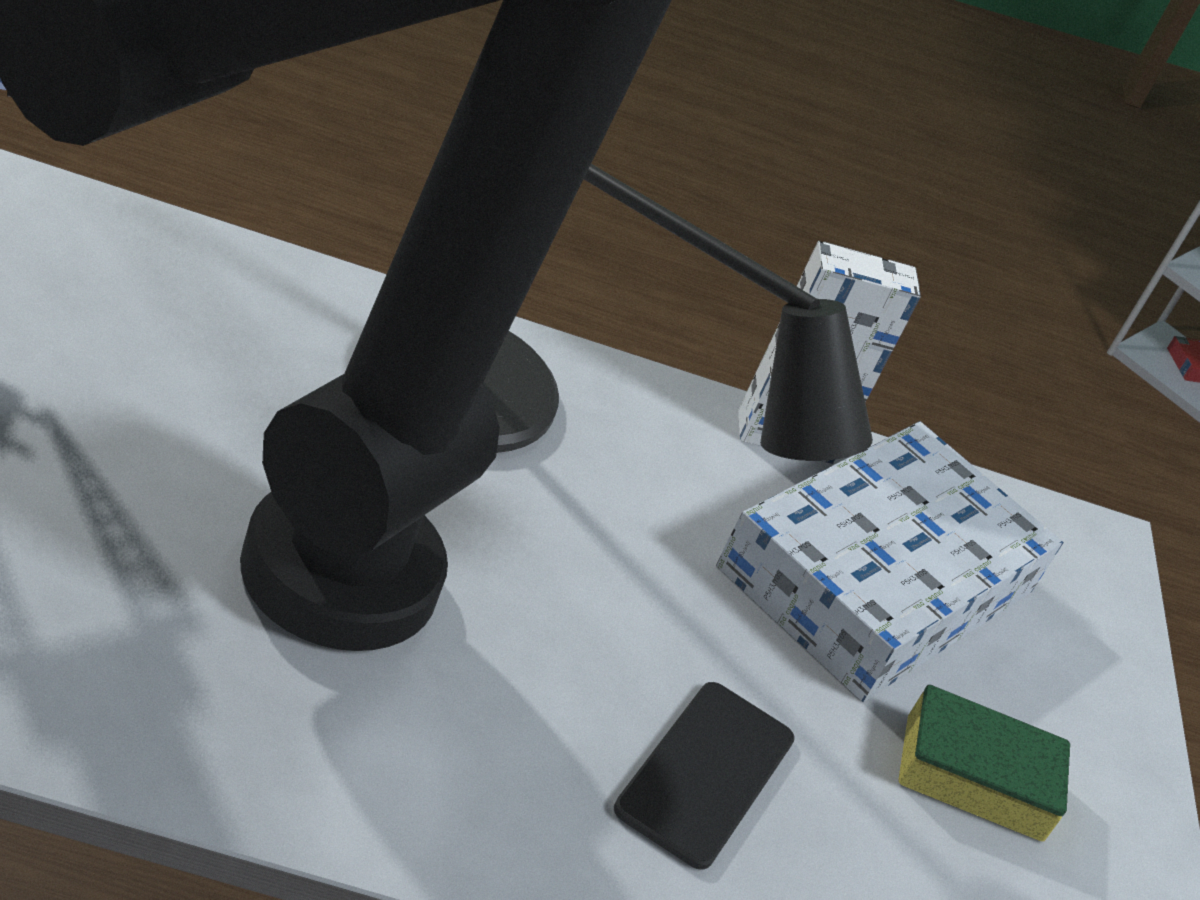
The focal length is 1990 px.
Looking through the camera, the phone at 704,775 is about 1.30 m away.
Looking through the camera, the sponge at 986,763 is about 1.35 m away.
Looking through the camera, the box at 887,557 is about 1.45 m away.
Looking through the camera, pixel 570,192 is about 1.10 m away.
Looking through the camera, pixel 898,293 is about 1.49 m away.
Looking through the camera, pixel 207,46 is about 1.06 m away.
